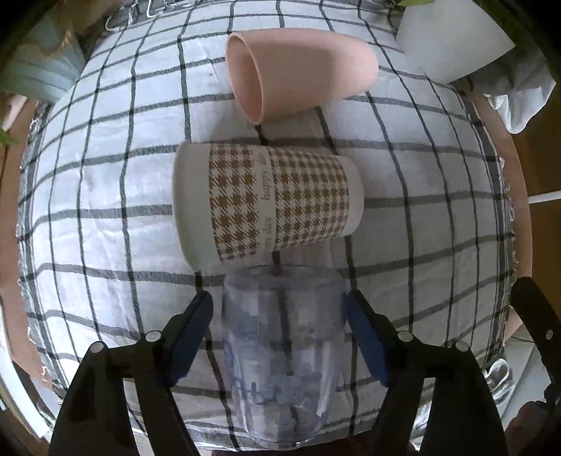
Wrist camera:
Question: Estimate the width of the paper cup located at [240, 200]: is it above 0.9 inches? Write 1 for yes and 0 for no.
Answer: 1

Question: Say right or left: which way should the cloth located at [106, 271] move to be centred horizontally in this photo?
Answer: right

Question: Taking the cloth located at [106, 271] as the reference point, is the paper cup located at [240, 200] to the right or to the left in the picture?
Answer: right

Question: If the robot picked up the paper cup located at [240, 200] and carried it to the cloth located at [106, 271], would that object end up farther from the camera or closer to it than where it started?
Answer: farther

